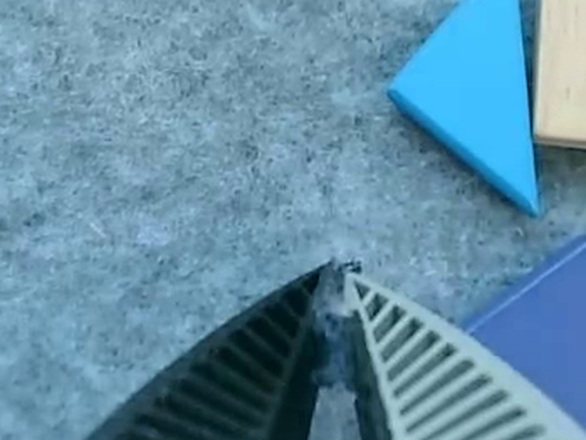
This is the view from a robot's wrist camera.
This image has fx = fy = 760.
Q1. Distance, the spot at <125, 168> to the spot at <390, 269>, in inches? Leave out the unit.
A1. 2.1

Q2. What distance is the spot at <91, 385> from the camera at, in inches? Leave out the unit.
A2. 5.6

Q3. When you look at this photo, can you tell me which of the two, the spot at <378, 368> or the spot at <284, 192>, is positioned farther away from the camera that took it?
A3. spot at <284, 192>

